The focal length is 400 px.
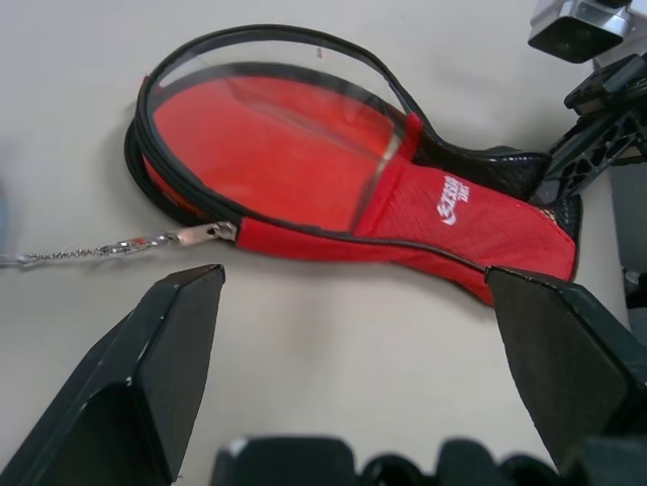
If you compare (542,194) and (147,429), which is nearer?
(147,429)

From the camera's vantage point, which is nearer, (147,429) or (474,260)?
(147,429)

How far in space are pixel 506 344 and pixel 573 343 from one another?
24 mm

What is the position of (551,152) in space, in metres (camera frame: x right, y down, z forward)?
(0.140, -0.056, 0.241)

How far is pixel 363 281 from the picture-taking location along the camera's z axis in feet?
0.66

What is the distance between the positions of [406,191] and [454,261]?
0.148 feet

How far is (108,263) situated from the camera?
17.4 centimetres

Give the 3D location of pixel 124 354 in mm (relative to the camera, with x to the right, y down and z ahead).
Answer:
(-30, 17, 61)

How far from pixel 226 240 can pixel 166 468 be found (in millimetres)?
137

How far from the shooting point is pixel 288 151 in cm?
21.5

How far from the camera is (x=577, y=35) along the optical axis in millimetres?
219

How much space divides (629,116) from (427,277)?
0.15 m

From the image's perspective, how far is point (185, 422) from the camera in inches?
2.90

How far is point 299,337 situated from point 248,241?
0.05 metres

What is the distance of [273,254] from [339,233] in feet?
0.11

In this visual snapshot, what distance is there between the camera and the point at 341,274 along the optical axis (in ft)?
0.66

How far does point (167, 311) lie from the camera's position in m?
0.07

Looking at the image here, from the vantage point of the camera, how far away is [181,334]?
0.07 m

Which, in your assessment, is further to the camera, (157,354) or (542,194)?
(542,194)

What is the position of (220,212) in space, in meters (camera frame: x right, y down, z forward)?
(-0.045, -0.014, 0.175)

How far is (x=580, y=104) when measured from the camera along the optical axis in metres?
0.23
